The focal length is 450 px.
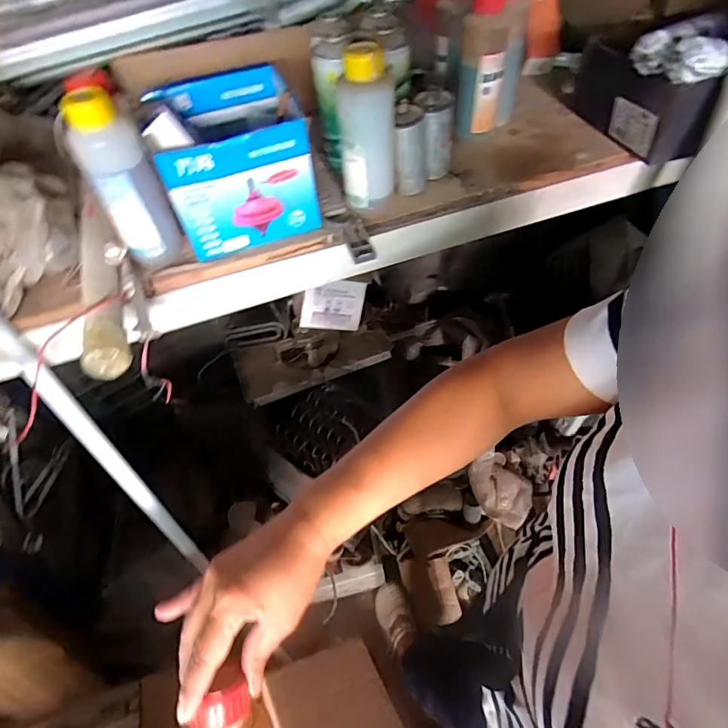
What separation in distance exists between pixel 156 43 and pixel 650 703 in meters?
0.897

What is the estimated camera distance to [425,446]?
37.8cm

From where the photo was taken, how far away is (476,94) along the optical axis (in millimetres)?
647

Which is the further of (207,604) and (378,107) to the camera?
(378,107)

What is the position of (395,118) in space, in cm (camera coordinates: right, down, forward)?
(4.0, -31.0, 57.0)

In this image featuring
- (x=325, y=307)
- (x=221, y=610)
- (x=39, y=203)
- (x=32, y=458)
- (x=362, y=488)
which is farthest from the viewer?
(x=32, y=458)

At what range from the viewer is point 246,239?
0.583m

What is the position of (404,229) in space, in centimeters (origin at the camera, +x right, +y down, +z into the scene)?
(5.7, -18.9, 63.3)

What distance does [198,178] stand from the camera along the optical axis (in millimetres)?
496

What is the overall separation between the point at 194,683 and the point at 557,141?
32.08 inches

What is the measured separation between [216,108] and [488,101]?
38.6cm

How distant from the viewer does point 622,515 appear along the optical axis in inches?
10.13

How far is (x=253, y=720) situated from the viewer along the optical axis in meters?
0.331

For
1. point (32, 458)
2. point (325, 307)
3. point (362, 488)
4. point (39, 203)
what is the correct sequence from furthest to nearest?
1. point (32, 458)
2. point (325, 307)
3. point (39, 203)
4. point (362, 488)

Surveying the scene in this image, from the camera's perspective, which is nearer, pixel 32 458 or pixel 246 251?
pixel 246 251

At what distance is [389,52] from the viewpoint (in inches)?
22.45

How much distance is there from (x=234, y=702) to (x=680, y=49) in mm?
808

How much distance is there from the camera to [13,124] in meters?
0.604

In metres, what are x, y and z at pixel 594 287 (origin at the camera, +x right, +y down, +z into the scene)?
(0.595, -0.198, 1.165)

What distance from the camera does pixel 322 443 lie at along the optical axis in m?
1.061

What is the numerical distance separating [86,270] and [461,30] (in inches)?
22.66

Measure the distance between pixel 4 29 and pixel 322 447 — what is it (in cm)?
88.8
